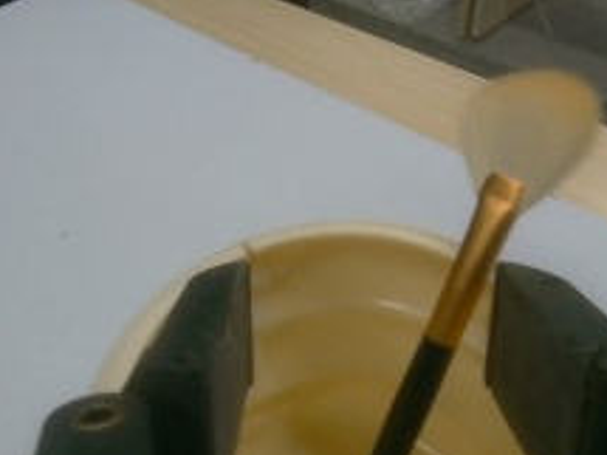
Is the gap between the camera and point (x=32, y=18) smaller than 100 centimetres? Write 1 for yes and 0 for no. 1
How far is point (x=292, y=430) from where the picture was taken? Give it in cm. 19.3 centimetres
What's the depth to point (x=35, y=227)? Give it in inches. 11.4 inches
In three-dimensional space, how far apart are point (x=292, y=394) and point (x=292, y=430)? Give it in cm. 2.1 centimetres
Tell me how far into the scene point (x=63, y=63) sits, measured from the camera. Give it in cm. 39.6 centimetres
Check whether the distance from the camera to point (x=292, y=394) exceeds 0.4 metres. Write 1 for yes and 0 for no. 0
